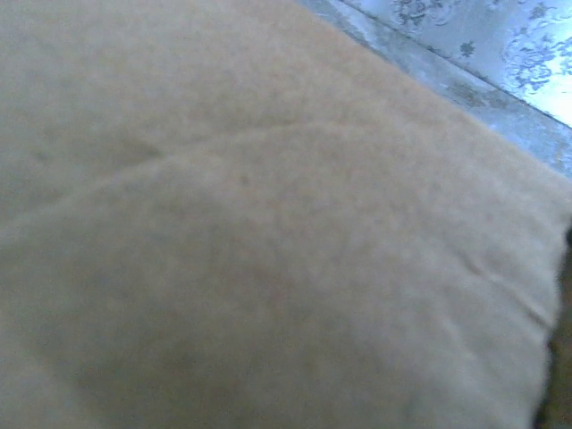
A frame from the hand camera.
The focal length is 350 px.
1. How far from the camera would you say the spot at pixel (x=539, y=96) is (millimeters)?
I'd estimate 293 millimeters.
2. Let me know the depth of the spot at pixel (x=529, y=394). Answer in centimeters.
6.2 centimeters or so.
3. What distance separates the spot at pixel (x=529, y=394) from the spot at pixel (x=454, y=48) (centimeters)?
Somewhere around 32.3 centimeters.
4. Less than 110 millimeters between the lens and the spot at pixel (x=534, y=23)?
no
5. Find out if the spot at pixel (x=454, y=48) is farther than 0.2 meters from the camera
yes
